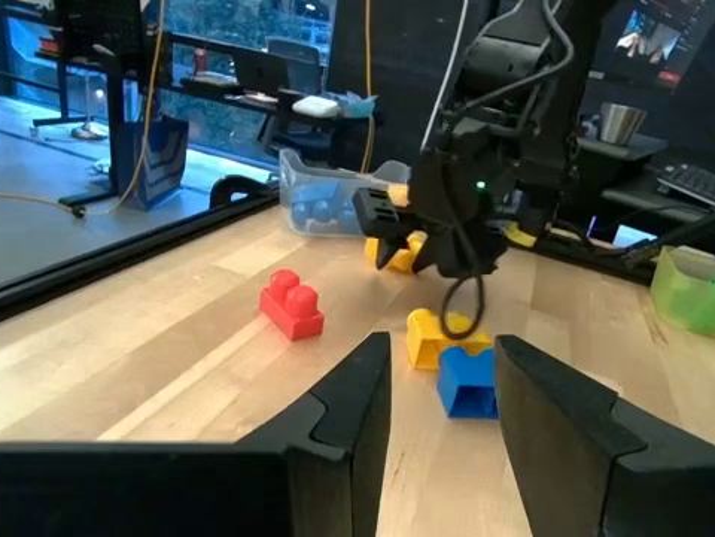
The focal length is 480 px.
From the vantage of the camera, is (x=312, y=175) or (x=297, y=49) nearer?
(x=312, y=175)

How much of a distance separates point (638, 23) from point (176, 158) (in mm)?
2633

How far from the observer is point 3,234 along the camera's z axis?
7.437 ft

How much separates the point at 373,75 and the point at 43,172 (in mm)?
2136

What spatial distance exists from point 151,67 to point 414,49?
154.6cm

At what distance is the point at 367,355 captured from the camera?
0.091m

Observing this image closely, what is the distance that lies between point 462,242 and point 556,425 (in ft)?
1.175

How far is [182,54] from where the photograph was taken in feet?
8.686

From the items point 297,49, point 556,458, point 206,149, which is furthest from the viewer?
point 206,149

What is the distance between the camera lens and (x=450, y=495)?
29.5 centimetres

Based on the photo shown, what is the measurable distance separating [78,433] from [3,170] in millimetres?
3347

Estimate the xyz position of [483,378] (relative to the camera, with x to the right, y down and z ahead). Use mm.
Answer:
(95, 82, 356)

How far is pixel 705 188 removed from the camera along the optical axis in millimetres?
983

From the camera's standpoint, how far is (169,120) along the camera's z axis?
289.6 cm

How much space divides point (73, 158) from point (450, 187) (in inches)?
143.63

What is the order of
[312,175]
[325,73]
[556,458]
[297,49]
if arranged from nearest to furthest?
[556,458] → [312,175] → [297,49] → [325,73]

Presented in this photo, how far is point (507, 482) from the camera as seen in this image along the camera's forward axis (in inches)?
12.20

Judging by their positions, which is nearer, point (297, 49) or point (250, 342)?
point (250, 342)

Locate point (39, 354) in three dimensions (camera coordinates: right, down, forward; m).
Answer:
(-0.225, 0.061, 0.353)

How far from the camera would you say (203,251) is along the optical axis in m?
0.547

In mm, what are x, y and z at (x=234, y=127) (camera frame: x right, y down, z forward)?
(-867, -998, 3486)

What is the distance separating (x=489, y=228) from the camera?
45.3cm

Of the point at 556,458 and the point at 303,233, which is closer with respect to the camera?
the point at 556,458
